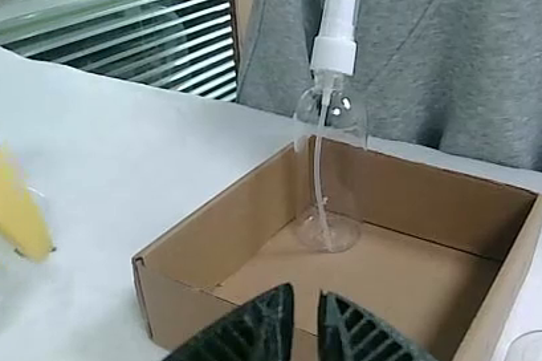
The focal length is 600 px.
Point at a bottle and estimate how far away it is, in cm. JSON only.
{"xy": [330, 112], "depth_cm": 33.0}
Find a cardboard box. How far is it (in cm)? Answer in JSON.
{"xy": [440, 260], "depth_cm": 37.0}
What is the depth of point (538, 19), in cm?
41.2
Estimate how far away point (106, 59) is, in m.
0.96
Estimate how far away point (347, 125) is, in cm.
33.7
